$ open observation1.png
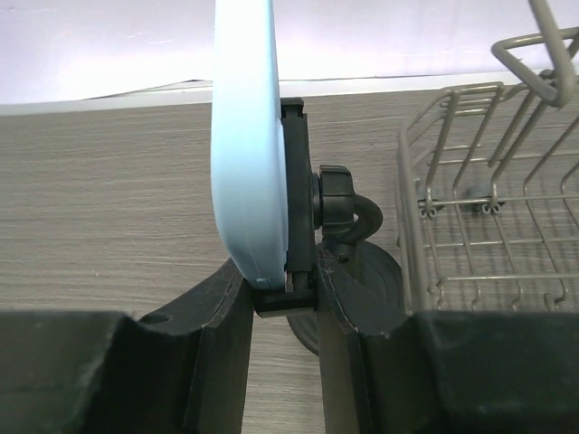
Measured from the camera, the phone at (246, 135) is 2.6 inches away.
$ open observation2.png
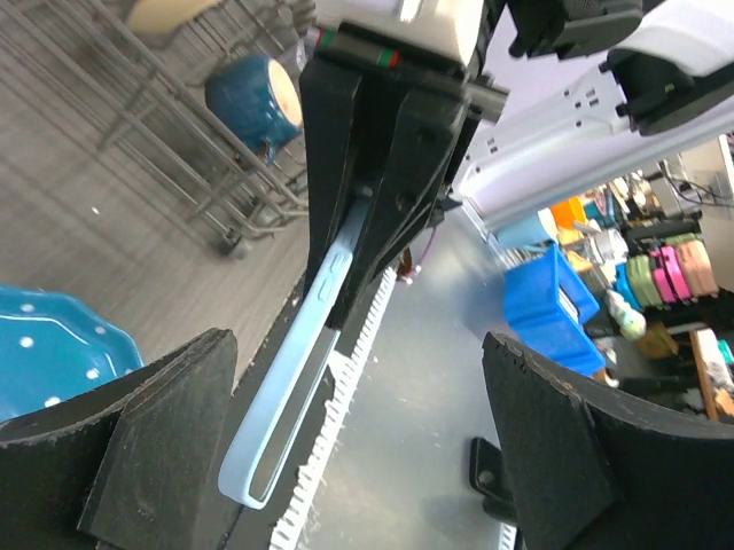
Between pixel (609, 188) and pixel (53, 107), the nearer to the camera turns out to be pixel (53, 107).
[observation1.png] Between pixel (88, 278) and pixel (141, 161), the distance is 5.8 inches.
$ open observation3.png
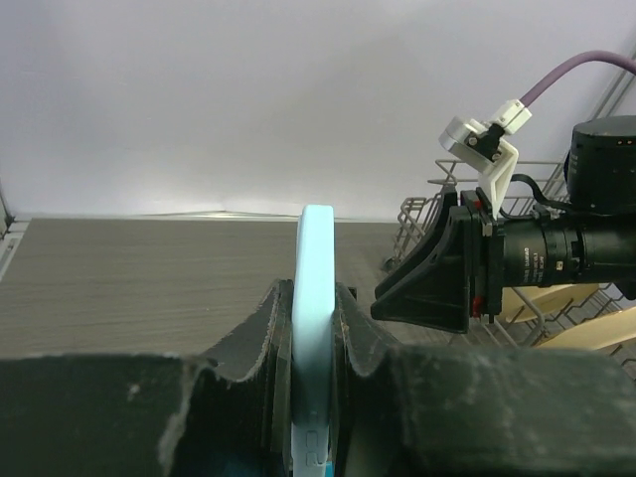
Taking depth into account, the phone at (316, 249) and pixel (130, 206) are 27.9 inches apart.
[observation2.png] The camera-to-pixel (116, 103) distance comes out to 16.5 inches.
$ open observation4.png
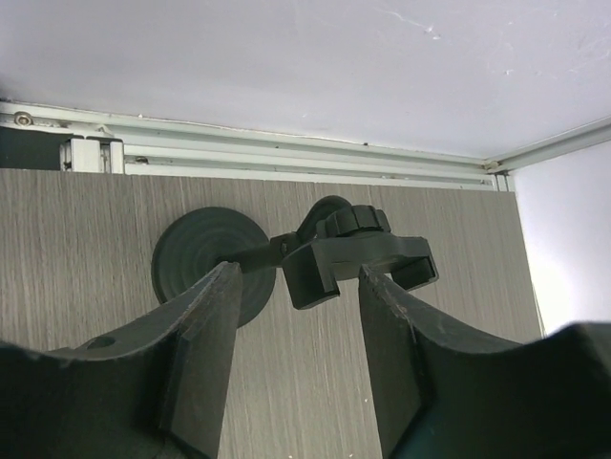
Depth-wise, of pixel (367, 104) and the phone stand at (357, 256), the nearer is the phone stand at (357, 256).
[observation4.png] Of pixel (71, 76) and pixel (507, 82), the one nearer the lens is pixel (71, 76).
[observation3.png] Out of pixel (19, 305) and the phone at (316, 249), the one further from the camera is pixel (19, 305).
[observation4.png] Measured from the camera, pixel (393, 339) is 3.7 inches away.
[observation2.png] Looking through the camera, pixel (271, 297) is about 18.9 inches away.
